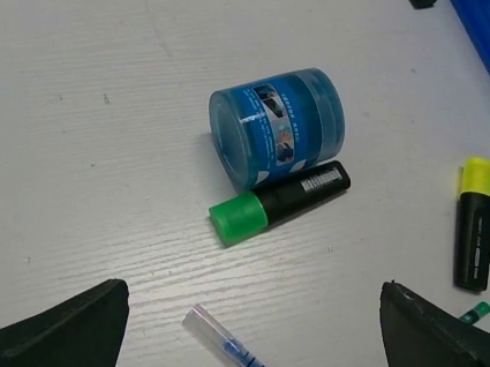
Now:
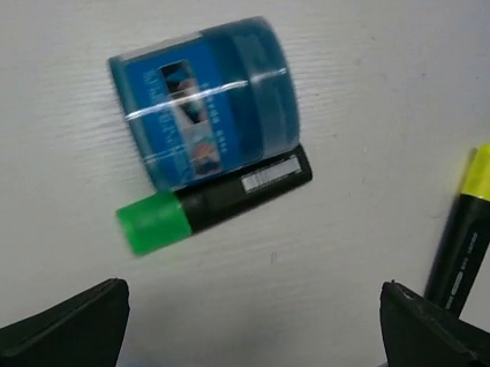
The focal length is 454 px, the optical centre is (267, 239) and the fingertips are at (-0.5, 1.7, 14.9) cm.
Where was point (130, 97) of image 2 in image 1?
[236, 103]
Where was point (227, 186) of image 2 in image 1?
[292, 187]
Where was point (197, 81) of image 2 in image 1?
[278, 93]
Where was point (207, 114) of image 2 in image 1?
[286, 111]
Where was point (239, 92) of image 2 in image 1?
[306, 102]
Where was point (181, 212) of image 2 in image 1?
[260, 207]
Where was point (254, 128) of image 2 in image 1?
[316, 126]
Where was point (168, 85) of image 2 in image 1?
[260, 96]
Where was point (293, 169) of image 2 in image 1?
[336, 176]
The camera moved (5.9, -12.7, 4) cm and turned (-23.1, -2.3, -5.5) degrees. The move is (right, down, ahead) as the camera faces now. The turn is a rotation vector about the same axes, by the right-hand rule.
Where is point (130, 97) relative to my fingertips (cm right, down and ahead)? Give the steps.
Match in image 1: (236, 103)
Lens distortion: small
With the camera's turn undone = (236, 103) rotated by (23.1, 2.3, 5.5) degrees = (276, -140)
Disparity in y = -140 - 97 = -237 px
Pixels from centre = -140 - 239 = -379 px
Depth = (focal length * move down - pixels from centre * move ahead) / disparity = (454 * (-12.7) - (-379) * 4) / (-237) = (-5765.8 - (-1516)) / (-237) = -4249.8 / (-237) = 17.9 cm
Right of the camera = (x - centre x) * depth / focal length = (130 - 267) * 17.9 / 454 = -5.4 cm
Down from the camera = (y - centre y) * depth / focal length = (97 - 239) * 17.9 / 454 = -5.6 cm
From the fingertips = (right, down, depth) - fingertips = (-5.4, -5.6, 17.9) - (-0.5, 1.7, 14.9) = (-4.9, -7.3, 3.0) cm
Is that point where the fingertips would close? no
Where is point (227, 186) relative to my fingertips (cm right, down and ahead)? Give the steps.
Match in image 1: (292, 187)
Lens distortion: small
With the camera's turn undone = (292, 187) rotated by (23.1, 2.3, 5.5) degrees = (331, -15)
Disparity in y = -15 - 186 = -201 px
Pixels from centre = -15 - 239 = -254 px
Depth = (focal length * move down - pixels from centre * move ahead) / disparity = (454 * (-12.7) - (-254) * 4) / (-201) = (-5765.8 - (-1016)) / (-201) = -4749.8 / (-201) = 23.6 cm
Right of the camera = (x - centre x) * depth / focal length = (227 - 267) * 23.6 / 454 = -2.1 cm
Down from the camera = (y - centre y) * depth / focal length = (186 - 239) * 23.6 / 454 = -2.8 cm
From the fingertips = (right, down, depth) - fingertips = (-2.1, -2.8, 23.6) - (-0.5, 1.7, 14.9) = (-1.6, -4.5, 8.7) cm
Is that point where the fingertips would close? no
